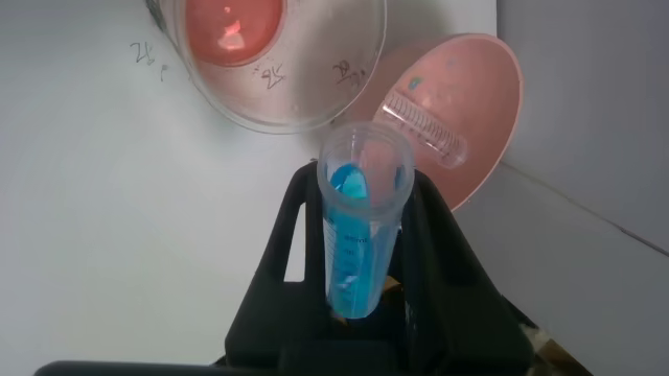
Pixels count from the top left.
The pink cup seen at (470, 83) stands 0.073m high.
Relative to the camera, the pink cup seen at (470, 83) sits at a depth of 0.271m.
